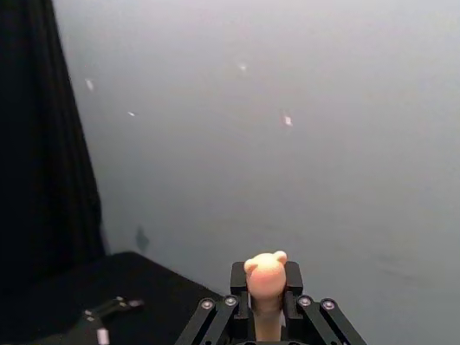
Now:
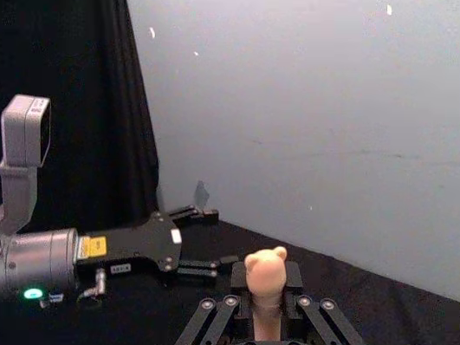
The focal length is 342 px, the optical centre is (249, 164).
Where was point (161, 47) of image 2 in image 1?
[100, 99]
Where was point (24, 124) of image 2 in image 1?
out of view
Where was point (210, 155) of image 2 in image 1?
[148, 207]
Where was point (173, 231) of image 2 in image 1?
[100, 332]
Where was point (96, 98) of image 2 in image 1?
[35, 144]
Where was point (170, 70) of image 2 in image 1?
[109, 123]
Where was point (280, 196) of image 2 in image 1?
[210, 253]
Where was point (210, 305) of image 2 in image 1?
on the gripper
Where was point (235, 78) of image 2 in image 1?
[168, 145]
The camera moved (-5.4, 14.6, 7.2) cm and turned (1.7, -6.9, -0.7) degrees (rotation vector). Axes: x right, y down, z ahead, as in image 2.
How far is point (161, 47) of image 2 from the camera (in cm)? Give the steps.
Match in image 1: (100, 99)
Lens distortion: small
Corrected for the turn = (100, 99) rotated by (-1.7, 6.9, 0.7) degrees = (148, 111)
Disparity in y = 111 − 47 = 64 px
Pixels from centre = 111 − 164 = -53 px
Depth = (focal length × move down − pixels from centre × move ahead) / disparity = (342 × 14.6 − (-53) × 7.2) / 64 = (4993.2 − (-381.6)) / 64 = 5374.8 / 64 = 84.0 cm
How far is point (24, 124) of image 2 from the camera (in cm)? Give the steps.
Match in image 1: out of view, so can't triangulate
Depth ≈ 22.7 cm
